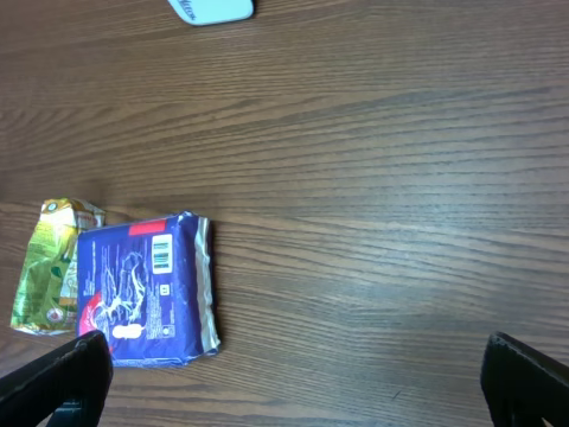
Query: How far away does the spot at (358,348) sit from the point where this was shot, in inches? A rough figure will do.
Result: Roughly 13 in.
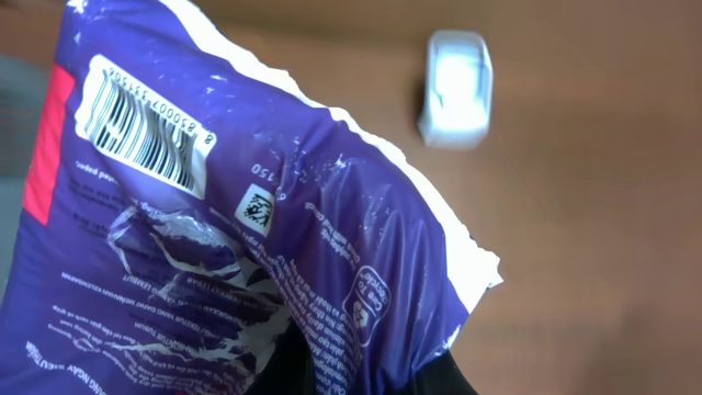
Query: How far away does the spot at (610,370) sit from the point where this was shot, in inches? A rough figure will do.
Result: Roughly 21 in.
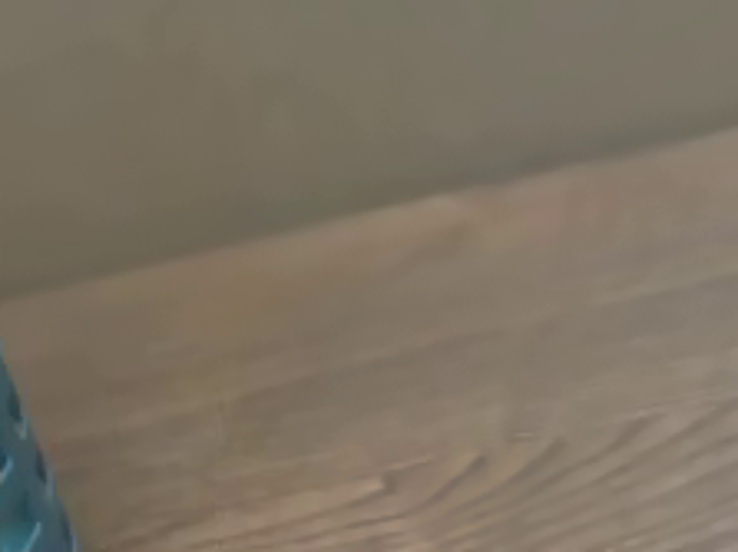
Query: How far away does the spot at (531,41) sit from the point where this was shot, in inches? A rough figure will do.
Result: Roughly 24 in.
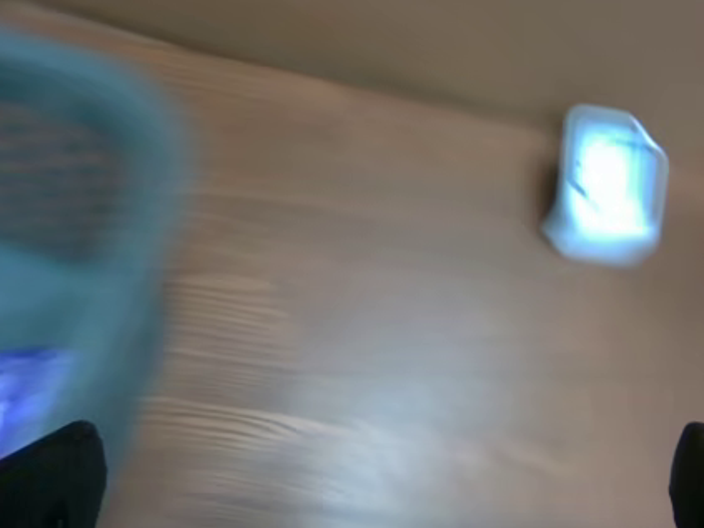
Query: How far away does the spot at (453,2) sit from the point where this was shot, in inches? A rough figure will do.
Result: Roughly 21 in.
